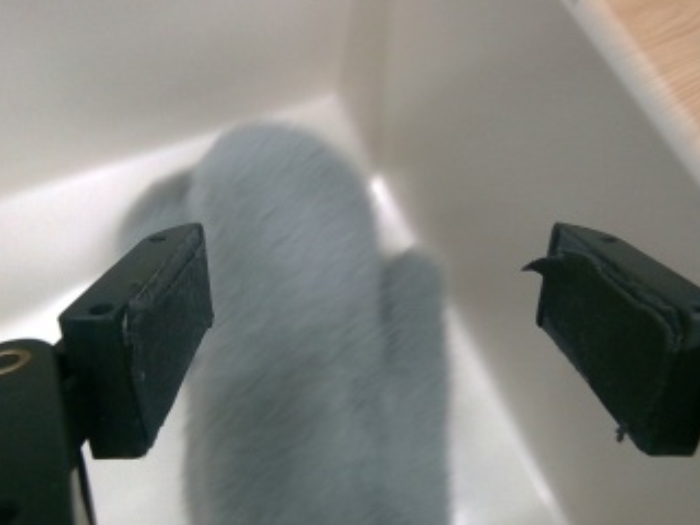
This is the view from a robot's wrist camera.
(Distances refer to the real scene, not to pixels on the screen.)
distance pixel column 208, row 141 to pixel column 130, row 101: 4 centimeters
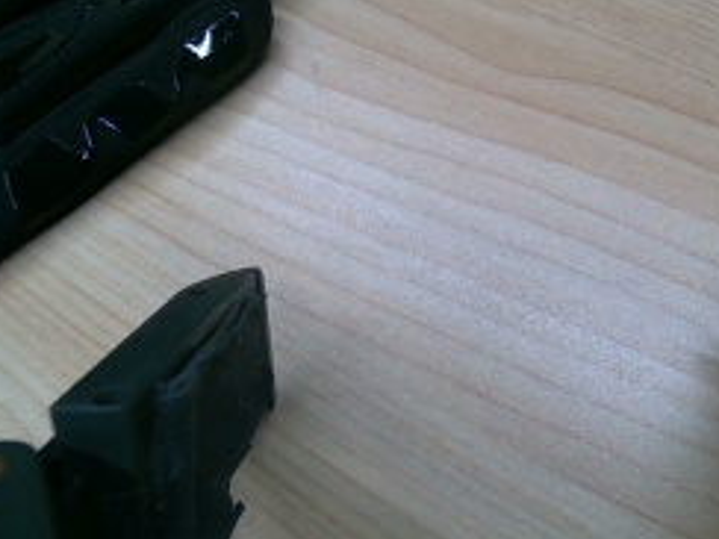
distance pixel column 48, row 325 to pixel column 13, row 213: 2 centimeters
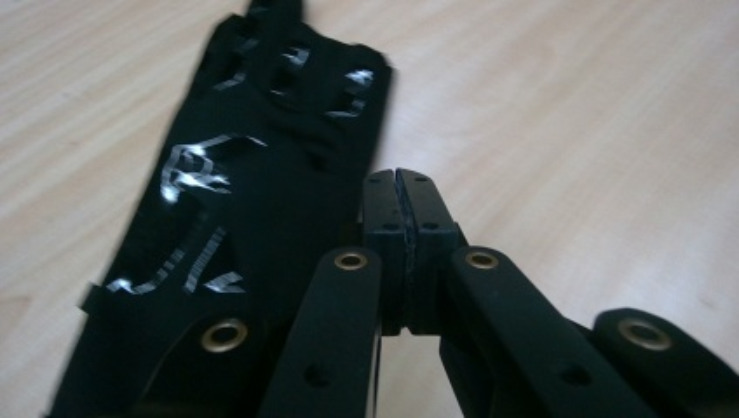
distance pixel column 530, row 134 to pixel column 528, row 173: 2 centimeters
